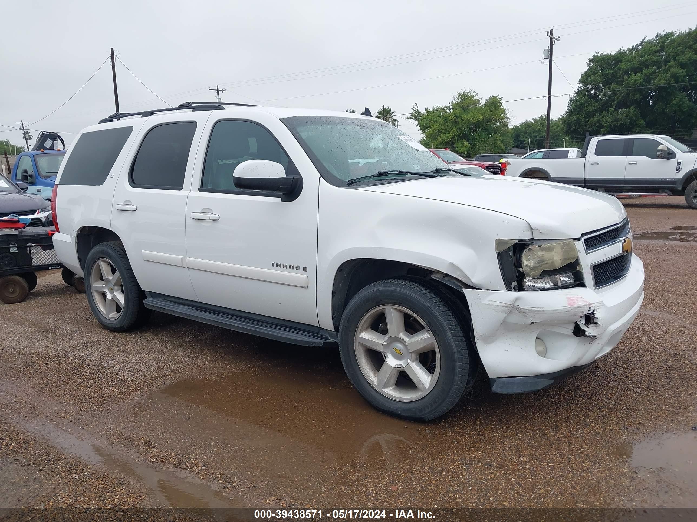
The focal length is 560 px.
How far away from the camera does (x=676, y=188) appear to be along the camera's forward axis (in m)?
14.8

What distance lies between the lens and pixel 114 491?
8.92ft

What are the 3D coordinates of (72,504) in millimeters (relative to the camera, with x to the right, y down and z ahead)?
(-1302, 1150, 2617)

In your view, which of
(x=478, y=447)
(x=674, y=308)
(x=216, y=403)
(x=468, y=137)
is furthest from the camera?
(x=468, y=137)

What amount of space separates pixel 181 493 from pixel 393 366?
133 centimetres

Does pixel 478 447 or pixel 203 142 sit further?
pixel 203 142

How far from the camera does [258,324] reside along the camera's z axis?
396 cm

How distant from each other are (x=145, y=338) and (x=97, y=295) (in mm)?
693

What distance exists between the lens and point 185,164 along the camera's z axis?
4.32 metres

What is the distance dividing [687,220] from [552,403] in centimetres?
1126

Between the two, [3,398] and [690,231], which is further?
[690,231]

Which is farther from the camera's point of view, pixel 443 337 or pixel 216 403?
pixel 216 403

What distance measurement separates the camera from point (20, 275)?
22.0 feet

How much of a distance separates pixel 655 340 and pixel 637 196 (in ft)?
48.4

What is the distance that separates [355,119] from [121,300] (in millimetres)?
2676

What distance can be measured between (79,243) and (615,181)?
14.4 meters

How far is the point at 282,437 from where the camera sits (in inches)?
126

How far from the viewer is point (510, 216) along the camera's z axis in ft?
9.35

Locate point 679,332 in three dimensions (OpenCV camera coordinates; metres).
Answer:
(2.77, 0.60, 4.65)

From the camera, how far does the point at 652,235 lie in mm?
10422

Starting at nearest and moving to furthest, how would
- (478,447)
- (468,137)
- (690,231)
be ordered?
1. (478,447)
2. (690,231)
3. (468,137)

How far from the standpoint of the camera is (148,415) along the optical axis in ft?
11.5

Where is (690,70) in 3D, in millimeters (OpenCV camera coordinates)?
(27528, -15393, 44750)
